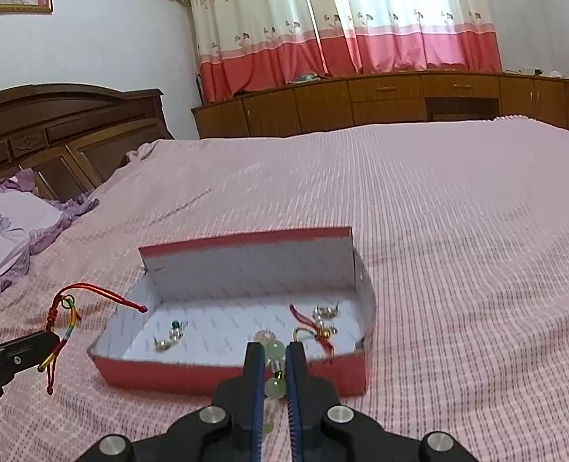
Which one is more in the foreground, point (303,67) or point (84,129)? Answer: Point (84,129).
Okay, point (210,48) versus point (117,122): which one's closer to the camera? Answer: Point (117,122).
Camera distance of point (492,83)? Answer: 5.8 feet.
